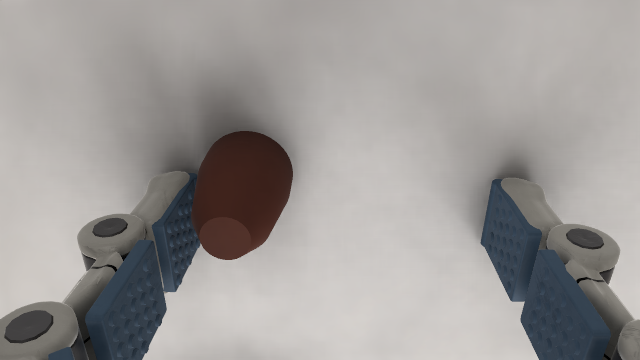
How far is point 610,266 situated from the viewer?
10.7 centimetres

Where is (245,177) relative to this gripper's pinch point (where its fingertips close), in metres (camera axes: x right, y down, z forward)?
(-0.024, -0.013, -0.021)

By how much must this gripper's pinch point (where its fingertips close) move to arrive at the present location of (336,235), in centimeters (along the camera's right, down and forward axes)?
(-0.1, 0.5, 1.3)

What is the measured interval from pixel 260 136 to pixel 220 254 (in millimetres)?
37

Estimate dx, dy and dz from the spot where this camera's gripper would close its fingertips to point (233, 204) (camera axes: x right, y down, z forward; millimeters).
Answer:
(-26, -7, -27)

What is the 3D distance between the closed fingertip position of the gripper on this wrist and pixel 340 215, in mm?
10

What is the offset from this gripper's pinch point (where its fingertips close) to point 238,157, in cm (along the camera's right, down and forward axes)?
(-2.7, -1.8, -1.5)

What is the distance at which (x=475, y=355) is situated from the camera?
6.84 inches

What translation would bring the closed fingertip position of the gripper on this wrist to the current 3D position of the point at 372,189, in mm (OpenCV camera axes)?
(9, -10, 5)

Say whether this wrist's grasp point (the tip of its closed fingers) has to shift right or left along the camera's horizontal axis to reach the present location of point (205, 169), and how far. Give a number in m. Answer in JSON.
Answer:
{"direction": "left", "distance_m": 0.036}

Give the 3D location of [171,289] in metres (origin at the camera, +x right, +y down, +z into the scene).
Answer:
(-0.039, 0.029, 0.129)

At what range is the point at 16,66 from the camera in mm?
131

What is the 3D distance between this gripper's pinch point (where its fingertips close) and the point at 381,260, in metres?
0.025

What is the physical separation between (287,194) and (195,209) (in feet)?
0.088

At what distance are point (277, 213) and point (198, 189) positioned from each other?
21mm

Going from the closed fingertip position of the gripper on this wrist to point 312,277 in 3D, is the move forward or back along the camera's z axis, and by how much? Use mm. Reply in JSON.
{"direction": "forward", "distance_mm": 21}

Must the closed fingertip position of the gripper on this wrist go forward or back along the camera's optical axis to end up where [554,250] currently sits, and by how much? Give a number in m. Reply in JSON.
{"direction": "back", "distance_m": 0.030}

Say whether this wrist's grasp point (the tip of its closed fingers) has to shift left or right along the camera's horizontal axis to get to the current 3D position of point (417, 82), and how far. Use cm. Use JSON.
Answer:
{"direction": "right", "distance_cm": 1.9}

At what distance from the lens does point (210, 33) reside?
0.125m

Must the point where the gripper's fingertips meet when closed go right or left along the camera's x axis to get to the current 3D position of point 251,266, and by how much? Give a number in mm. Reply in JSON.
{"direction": "left", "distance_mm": 29}
